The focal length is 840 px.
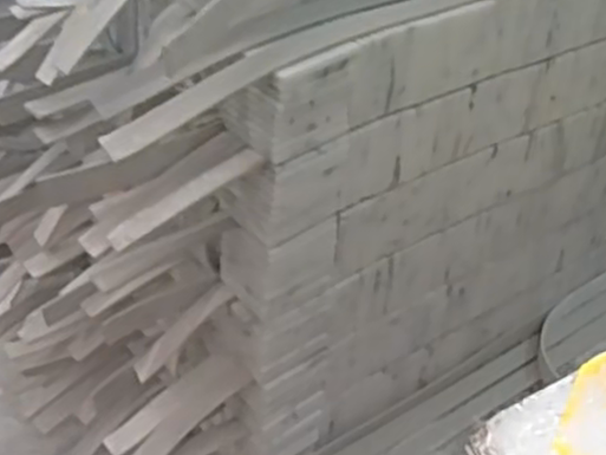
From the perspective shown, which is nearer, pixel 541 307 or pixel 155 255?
pixel 155 255

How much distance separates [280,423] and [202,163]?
401 mm

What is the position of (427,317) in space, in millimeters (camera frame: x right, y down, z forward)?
(185, 134, 1234)

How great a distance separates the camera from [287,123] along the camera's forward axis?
35.47 inches

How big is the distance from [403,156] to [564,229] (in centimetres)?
42.4

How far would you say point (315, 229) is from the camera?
1.008 metres

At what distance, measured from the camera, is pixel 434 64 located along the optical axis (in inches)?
38.93

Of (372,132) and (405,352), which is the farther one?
(405,352)

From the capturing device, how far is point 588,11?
3.599 feet

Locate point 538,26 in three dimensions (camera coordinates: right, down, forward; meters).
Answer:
(0.303, -0.260, 1.063)

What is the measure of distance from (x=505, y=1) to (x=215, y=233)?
0.451 m

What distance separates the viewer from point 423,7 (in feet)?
3.214

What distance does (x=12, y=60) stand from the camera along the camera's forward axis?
1.055 m

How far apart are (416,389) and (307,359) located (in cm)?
25.5

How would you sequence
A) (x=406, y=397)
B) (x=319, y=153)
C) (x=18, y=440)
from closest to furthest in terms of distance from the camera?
(x=319, y=153) → (x=406, y=397) → (x=18, y=440)

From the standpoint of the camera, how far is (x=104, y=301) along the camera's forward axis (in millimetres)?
1111

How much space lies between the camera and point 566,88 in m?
1.141

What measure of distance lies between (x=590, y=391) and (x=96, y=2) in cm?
61.9

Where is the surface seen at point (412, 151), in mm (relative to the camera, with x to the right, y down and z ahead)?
(137, -94, 1041)

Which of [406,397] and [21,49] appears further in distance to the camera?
[406,397]

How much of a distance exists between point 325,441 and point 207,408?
19.9cm

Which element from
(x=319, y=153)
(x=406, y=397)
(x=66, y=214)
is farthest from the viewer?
(x=406, y=397)

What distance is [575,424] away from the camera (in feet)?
1.911
